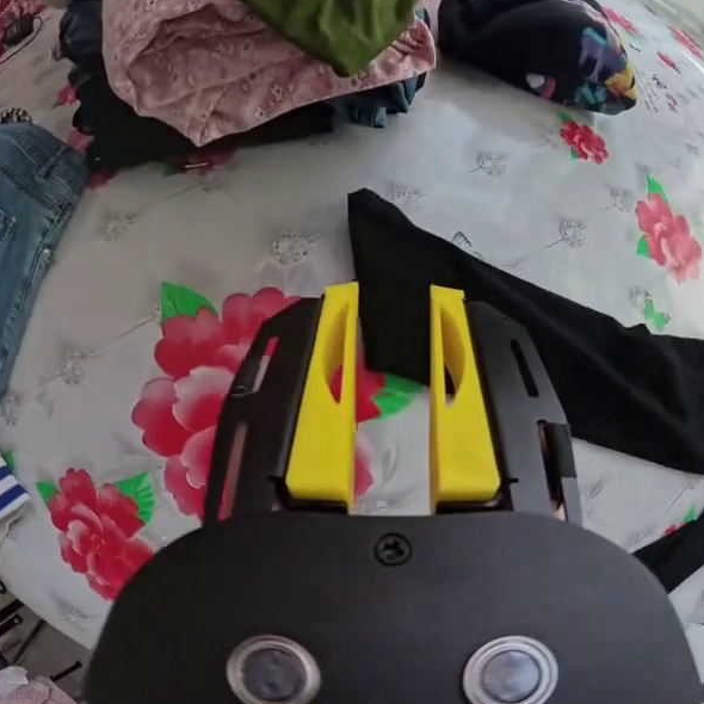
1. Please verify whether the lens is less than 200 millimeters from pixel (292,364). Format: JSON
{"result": true}
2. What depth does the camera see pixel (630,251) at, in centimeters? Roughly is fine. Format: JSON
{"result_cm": 28}
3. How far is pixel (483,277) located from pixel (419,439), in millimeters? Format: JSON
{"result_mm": 144}
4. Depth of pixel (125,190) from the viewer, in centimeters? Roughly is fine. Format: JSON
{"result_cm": 28}
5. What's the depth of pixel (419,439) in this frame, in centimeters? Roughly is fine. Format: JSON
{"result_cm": 25}
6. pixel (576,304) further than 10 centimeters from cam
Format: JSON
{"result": true}
